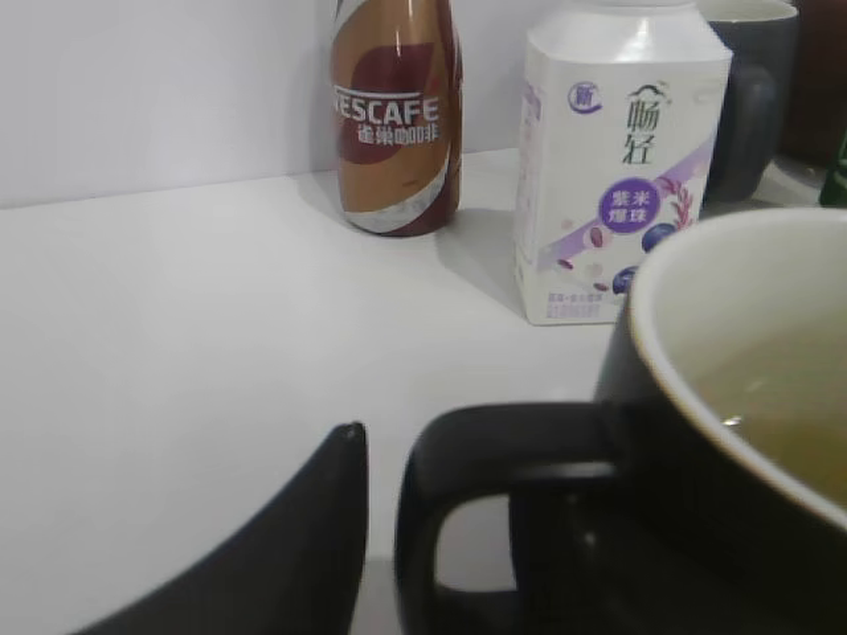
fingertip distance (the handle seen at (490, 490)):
3.1 centimetres
